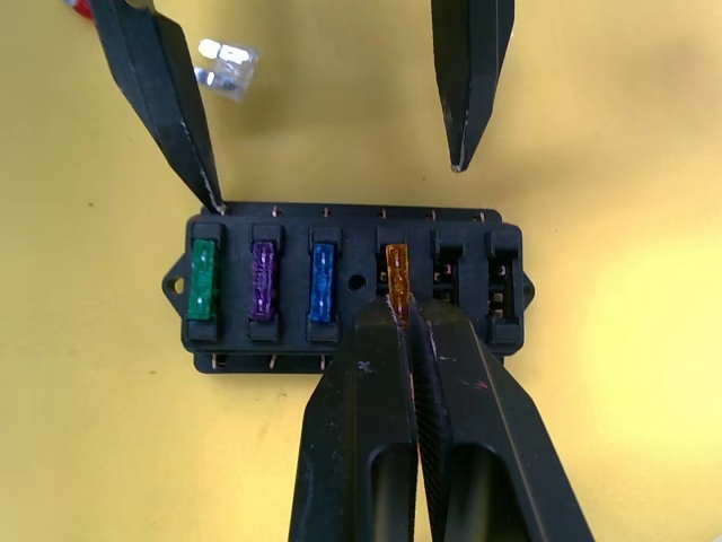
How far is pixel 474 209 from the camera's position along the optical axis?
0.140 meters

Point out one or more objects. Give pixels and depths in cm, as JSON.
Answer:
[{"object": "grey fuse", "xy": [223, 63], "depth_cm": 14.1}, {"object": "blue fuse", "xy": [324, 279], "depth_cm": 12.1}, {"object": "green fuse", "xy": [201, 279], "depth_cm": 11.9}, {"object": "amber fuse", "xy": [395, 268], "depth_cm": 11.7}, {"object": "purple fuse", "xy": [262, 281], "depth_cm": 12.0}, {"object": "fuse box", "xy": [352, 291], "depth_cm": 12.4}]

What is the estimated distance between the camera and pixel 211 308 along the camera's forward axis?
0.118 metres

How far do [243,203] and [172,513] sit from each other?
3.73 inches

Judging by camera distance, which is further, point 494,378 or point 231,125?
point 231,125

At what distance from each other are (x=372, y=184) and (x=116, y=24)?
0.262 ft

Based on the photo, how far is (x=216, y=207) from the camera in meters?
0.125

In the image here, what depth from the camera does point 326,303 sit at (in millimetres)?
120

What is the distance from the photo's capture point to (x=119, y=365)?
0.134m

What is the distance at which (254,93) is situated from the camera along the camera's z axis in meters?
0.144

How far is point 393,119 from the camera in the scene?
5.82 inches

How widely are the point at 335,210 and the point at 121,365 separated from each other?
8.1cm

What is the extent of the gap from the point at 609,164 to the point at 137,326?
165 millimetres

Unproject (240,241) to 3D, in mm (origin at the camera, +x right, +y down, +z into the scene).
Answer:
(-34, -8, 125)

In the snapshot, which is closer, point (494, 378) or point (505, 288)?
point (494, 378)

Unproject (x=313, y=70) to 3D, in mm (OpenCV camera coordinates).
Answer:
(-16, -67, 148)

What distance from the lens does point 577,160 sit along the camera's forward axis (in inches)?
5.88

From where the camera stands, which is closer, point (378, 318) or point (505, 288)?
point (378, 318)
